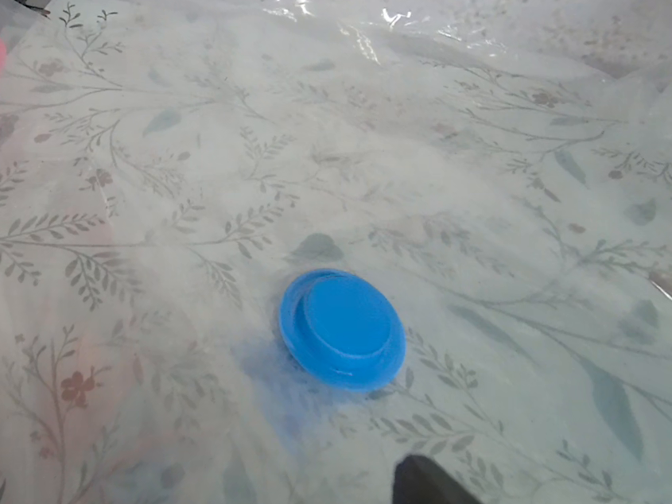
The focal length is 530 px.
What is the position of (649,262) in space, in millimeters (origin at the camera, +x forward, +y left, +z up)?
(324, -142, -1)

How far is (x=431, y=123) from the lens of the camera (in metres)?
0.359

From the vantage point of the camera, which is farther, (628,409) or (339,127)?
(339,127)

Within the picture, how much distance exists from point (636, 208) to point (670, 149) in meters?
0.070

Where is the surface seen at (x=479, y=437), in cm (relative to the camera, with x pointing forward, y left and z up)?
(23.5, -4.7, -6.3)

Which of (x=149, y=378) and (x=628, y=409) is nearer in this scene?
(x=149, y=378)

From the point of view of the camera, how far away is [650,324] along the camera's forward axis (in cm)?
29.7

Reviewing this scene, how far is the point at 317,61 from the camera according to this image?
376 mm

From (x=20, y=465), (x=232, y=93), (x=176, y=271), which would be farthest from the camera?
(x=232, y=93)

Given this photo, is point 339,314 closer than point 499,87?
Yes

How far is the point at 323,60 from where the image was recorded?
1.238ft

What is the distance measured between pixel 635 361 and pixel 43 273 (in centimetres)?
25.6

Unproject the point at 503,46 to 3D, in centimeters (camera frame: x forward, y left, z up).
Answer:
(44.5, -11.8, 14.6)

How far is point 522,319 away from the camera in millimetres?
278

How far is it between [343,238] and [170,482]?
13.7 cm

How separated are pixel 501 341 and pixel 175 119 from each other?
19.5 cm

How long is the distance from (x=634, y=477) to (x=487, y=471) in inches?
2.06

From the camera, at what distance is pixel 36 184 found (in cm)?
24.7

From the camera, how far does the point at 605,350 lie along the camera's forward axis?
0.279 metres

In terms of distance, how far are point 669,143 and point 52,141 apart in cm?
37.1

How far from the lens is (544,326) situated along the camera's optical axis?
0.279 metres

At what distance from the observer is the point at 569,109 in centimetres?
40.2

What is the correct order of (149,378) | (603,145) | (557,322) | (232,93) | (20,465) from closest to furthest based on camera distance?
(20,465) < (149,378) < (557,322) < (232,93) < (603,145)
